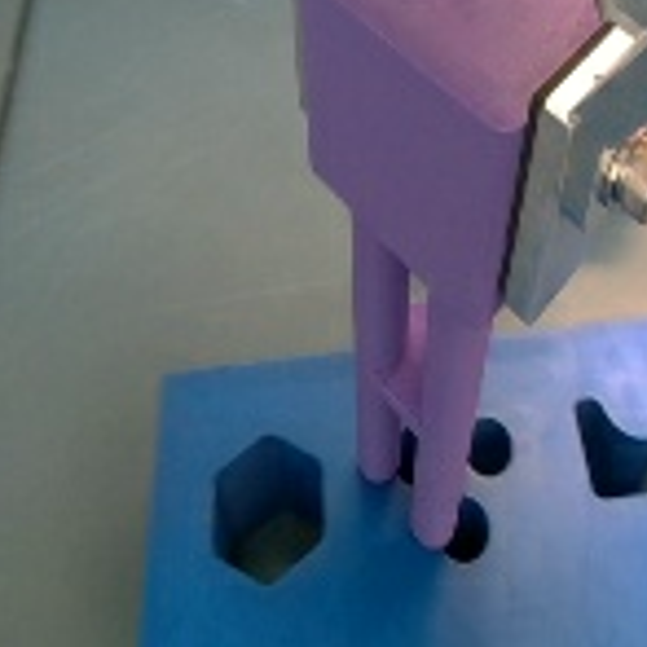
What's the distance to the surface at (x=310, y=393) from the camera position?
~26.4 centimetres
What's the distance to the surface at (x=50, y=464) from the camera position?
~31.8 centimetres
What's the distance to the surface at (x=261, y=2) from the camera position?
~46.1 centimetres
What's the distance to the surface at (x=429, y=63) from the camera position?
~12.9 centimetres
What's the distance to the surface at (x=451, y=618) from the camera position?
~22.1 centimetres
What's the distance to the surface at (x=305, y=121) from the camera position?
~40.6 centimetres
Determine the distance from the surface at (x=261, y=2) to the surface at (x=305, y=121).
~9.6 centimetres
